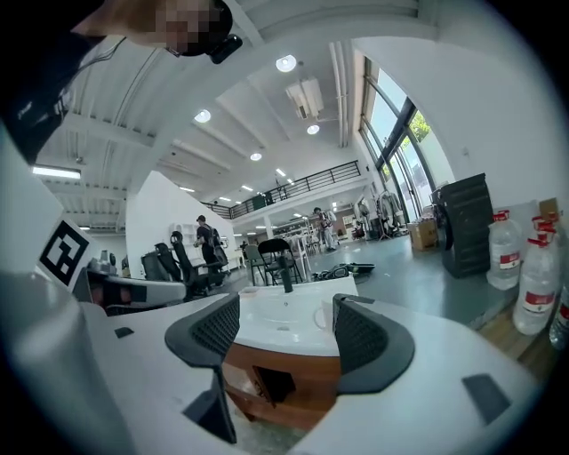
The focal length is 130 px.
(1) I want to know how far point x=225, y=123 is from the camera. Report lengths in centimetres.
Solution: Somewhere near 420.5 centimetres.
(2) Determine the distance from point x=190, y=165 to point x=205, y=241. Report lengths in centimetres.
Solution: Somewhere around 550.5 centimetres.
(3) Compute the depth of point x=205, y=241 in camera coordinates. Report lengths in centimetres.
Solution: Roughly 253.1 centimetres from the viewpoint.
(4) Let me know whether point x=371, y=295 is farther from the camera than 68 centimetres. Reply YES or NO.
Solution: YES
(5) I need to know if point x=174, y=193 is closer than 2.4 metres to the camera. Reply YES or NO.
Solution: NO
